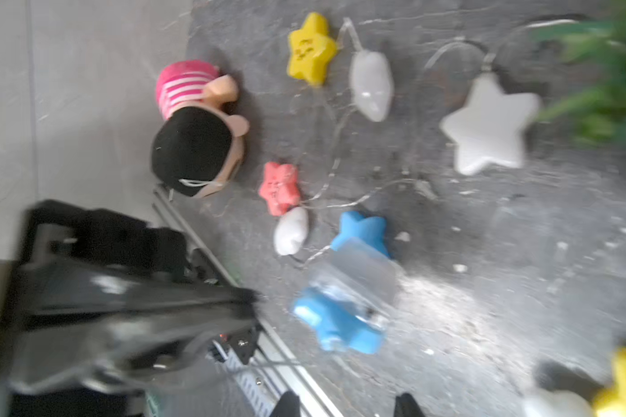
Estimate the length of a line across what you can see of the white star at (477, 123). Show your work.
Actual size ≈ 4.9 cm
Edges: (447, 115), (522, 135)
Apparent size = √((522 − 447)² + (135 − 115)²) = 78 px
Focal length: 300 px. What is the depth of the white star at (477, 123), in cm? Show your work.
Distance from the camera = focal length × actual size / apparent size = 300 × 4.9 / 78 = 18.8 cm
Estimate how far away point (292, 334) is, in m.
0.368
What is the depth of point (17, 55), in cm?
42.0
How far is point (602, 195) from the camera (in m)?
0.171
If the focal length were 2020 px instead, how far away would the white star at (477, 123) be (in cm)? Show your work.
Distance from the camera = focal length × actual size / apparent size = 2020 × 4.9 / 78 = 126.9 cm
